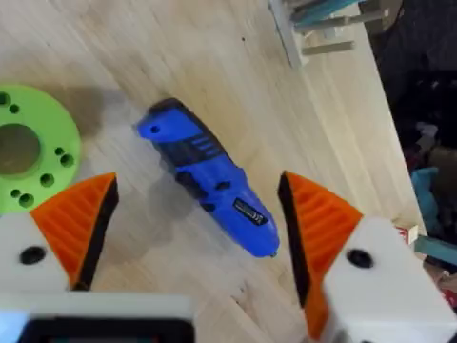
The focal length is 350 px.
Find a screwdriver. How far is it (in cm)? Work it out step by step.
Position in the image: (209, 191)
Edge pixels: (195, 196), (234, 163)
Size in pixels = √((234 − 195)² + (196 − 163)²) = 51 px
Physical size ≈ 4.6 cm
Depth = focal length × physical size ÷ size in pixels = 350 × 4.6 ÷ 51 = 31.6 cm
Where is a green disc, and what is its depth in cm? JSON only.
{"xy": [7, 148], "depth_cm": 24.3}
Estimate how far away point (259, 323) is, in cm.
43.0
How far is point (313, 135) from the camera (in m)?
0.430
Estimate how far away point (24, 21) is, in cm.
23.8
